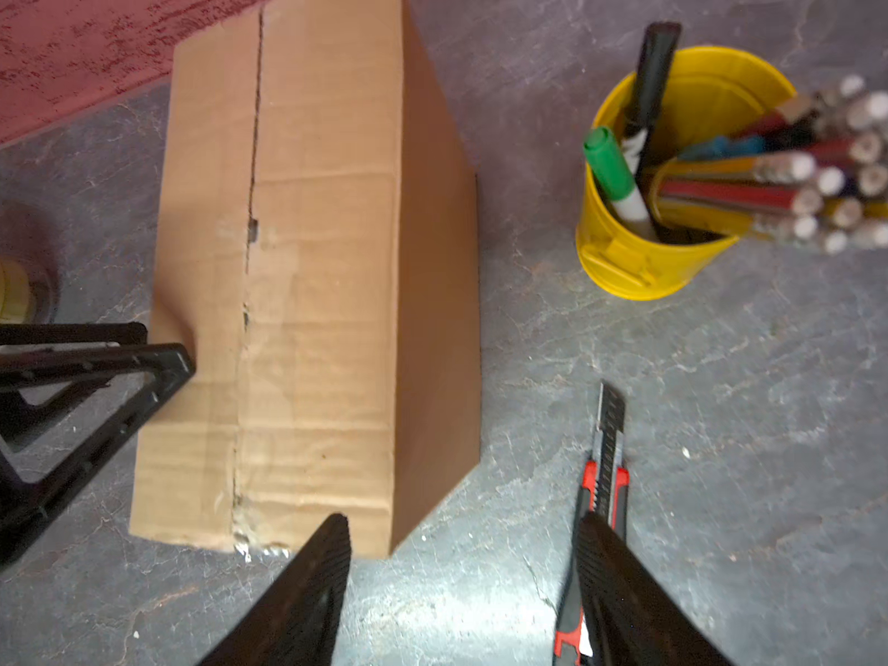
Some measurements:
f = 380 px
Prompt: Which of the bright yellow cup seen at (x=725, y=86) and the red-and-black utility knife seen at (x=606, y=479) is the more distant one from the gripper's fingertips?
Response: The bright yellow cup

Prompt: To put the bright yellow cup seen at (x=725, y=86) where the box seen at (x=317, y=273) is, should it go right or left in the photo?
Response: Left

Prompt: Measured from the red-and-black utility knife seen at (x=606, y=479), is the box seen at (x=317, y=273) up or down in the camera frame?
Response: Up

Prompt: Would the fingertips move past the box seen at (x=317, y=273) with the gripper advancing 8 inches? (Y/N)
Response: Y

